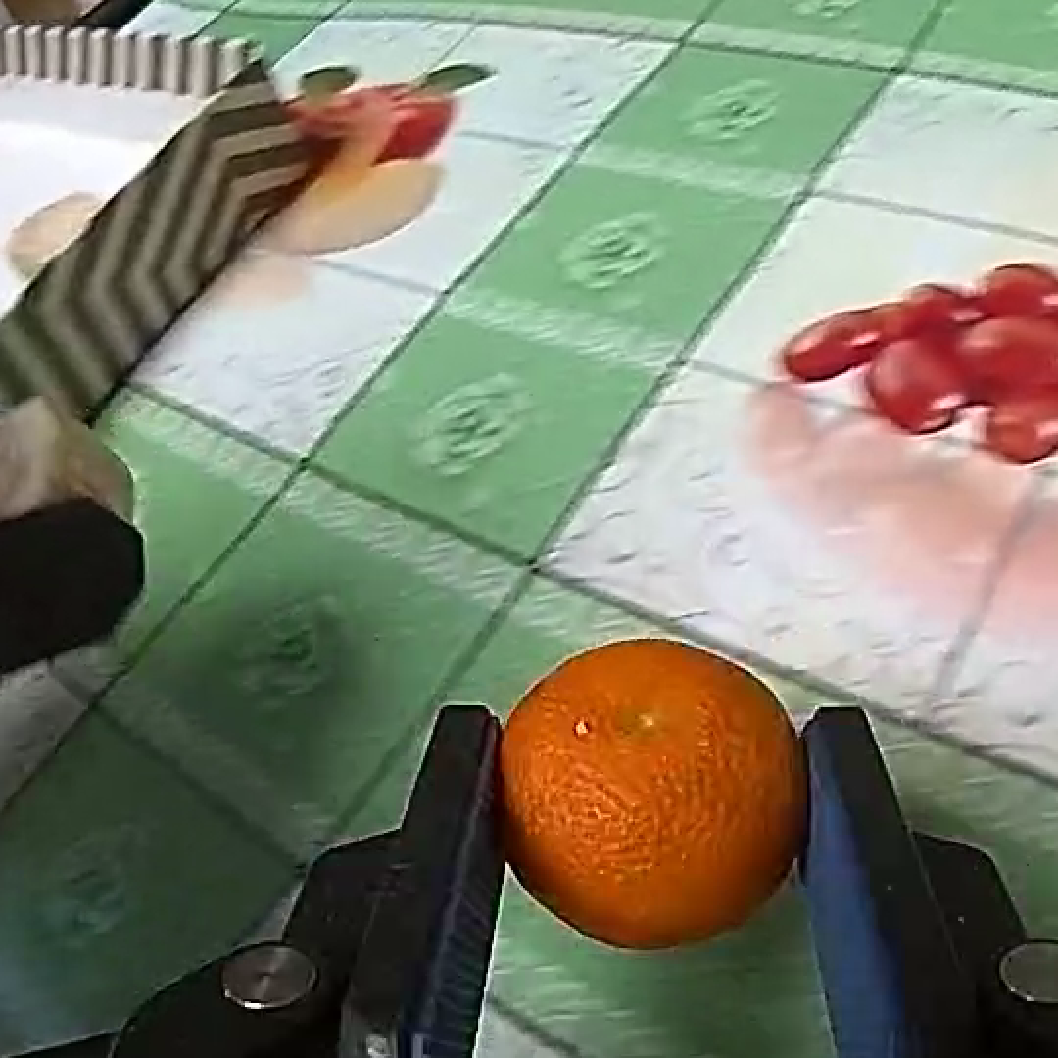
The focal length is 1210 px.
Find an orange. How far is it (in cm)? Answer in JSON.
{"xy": [645, 767], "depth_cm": 10.8}
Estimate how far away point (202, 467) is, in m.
0.232
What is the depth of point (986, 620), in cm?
16.5
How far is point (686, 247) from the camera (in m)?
0.236
